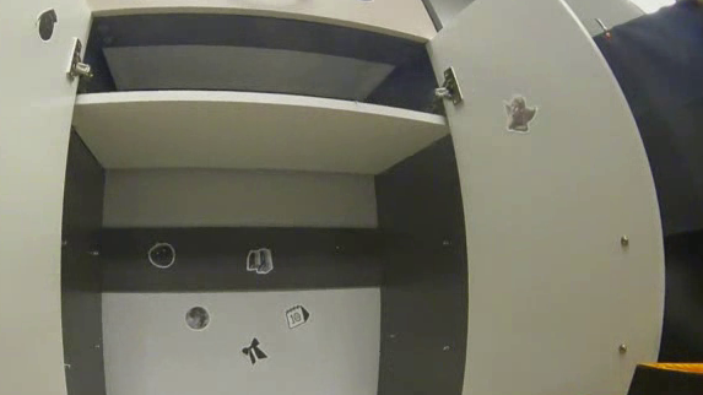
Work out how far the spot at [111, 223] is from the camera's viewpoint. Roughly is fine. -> 53 centimeters
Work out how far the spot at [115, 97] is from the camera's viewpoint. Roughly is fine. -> 34 centimeters
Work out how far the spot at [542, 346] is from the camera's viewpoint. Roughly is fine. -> 31 centimeters
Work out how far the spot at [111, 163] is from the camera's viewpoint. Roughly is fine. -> 52 centimeters
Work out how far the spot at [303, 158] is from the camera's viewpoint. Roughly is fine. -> 60 centimeters
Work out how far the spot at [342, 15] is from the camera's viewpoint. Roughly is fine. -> 44 centimeters
